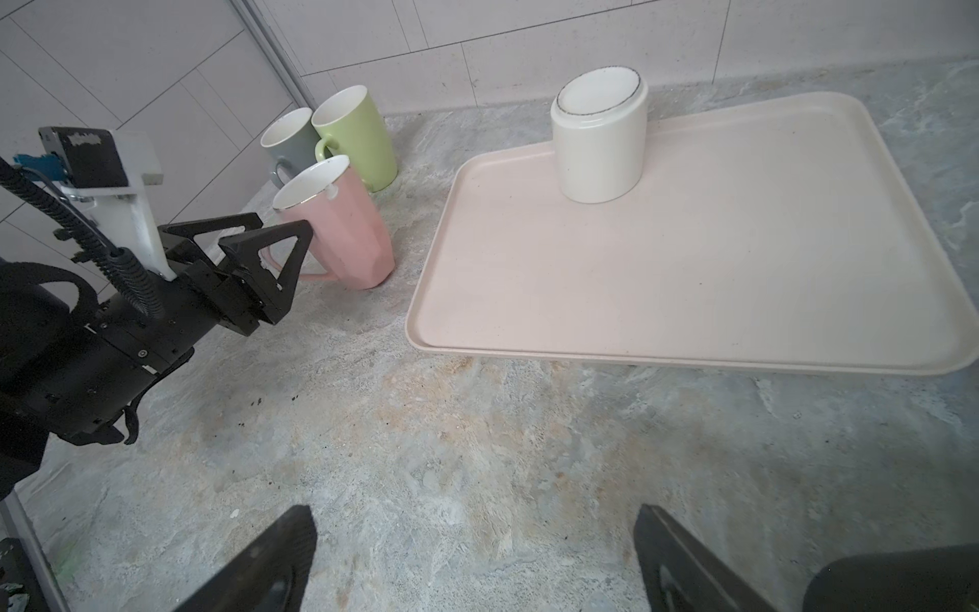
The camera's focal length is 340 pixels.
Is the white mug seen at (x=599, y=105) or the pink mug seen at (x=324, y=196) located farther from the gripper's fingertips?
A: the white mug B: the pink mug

A

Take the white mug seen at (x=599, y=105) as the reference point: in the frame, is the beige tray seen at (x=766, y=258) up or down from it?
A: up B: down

B

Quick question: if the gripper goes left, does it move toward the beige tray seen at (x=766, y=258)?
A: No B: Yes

A

